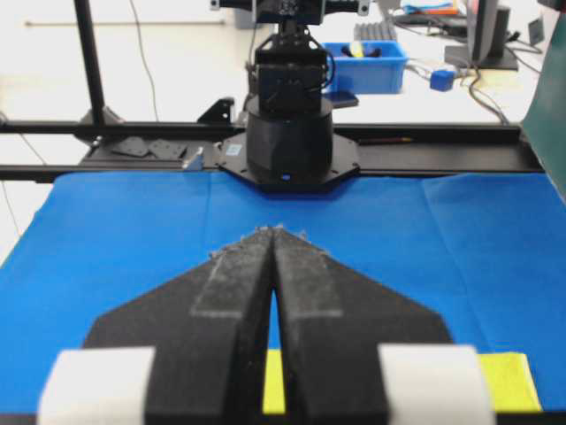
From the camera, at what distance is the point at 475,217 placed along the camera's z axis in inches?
25.59

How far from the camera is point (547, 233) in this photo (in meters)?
0.62

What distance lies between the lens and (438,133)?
824 mm

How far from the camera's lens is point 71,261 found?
0.58 metres

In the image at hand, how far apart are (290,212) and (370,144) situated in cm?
22.0

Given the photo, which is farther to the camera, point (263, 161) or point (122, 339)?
point (263, 161)

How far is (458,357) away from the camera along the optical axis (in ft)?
0.26

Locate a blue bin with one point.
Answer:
(367, 61)

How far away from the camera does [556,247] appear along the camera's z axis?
1.964ft

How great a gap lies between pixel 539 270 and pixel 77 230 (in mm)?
483

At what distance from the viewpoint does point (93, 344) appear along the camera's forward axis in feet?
0.26

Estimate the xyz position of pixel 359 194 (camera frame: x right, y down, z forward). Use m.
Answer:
(0.096, -0.032, 0.692)

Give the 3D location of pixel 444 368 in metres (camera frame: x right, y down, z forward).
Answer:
(0.022, 0.020, 0.077)

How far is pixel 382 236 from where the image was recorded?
0.62 meters

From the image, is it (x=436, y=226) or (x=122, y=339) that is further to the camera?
(x=436, y=226)

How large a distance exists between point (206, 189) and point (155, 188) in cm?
6.3

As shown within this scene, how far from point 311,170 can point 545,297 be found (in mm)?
294

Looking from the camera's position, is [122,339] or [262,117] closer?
[122,339]
